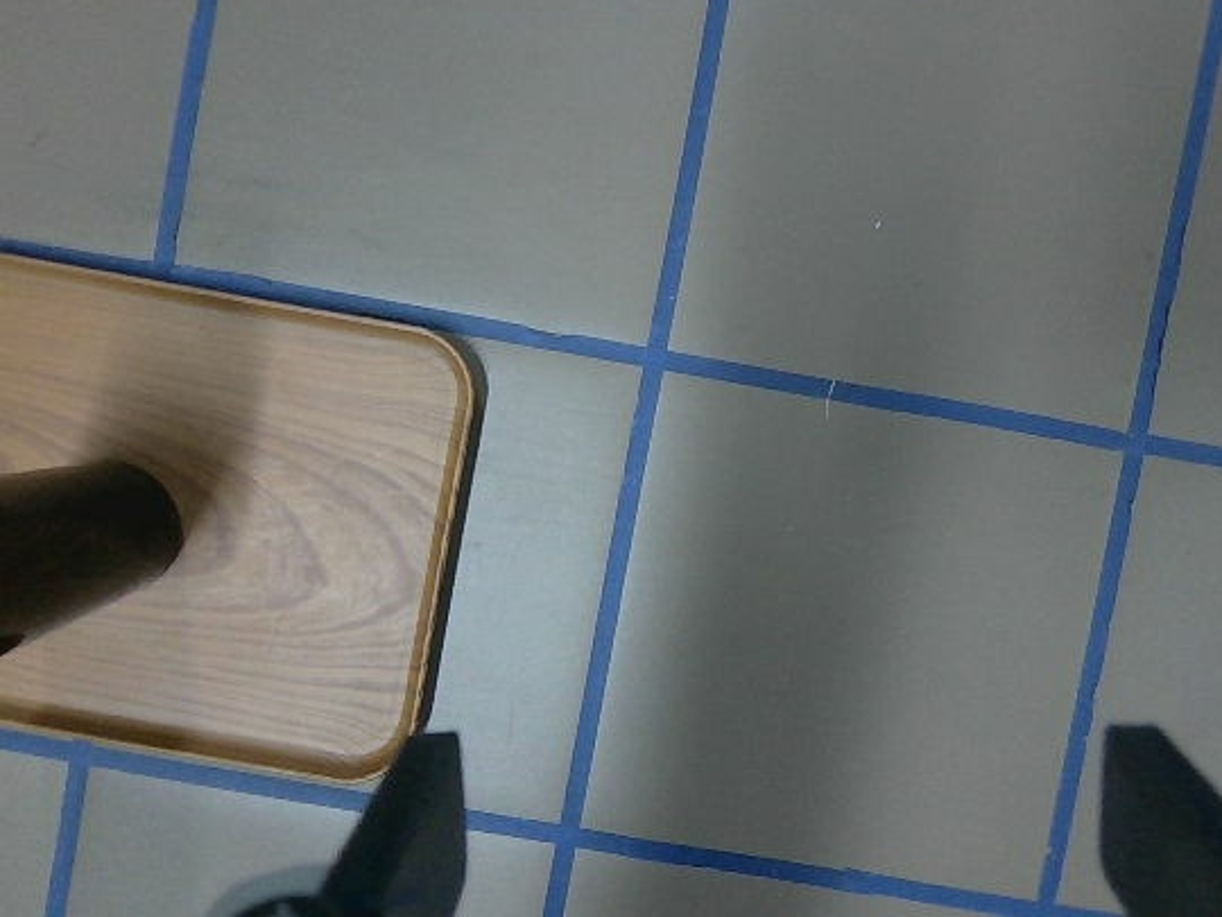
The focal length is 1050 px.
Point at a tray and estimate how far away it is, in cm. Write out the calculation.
Pixel: (304, 435)
Edges: (149, 746), (228, 297)
Apparent span = sqrt((228 - 149)**2 + (746 - 297)**2) = 456 px
True span ~ 22.2 cm
Distance = focal length * true span / apparent span = 1050 * 22.2 / 456 = 51.1 cm
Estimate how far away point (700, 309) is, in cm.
51.2
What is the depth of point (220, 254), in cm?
50.6
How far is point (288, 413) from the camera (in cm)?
50.7
